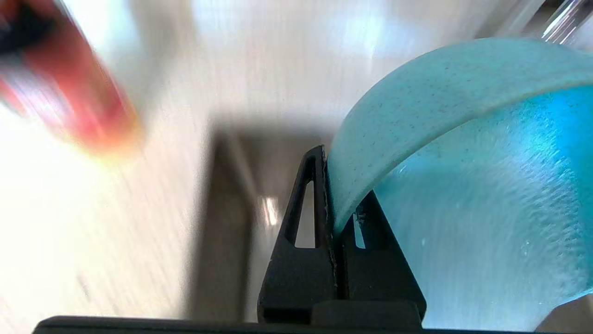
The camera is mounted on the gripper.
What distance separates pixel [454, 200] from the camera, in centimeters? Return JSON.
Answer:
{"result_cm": 14.0}
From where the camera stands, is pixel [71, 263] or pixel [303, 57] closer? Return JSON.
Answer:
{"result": "pixel [71, 263]"}
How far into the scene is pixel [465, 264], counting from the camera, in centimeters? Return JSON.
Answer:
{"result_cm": 13.9}
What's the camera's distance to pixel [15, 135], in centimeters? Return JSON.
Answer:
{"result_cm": 22.2}
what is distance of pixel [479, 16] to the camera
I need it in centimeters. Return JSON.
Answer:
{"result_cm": 27.3}
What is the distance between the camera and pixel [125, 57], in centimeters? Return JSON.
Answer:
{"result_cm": 26.0}
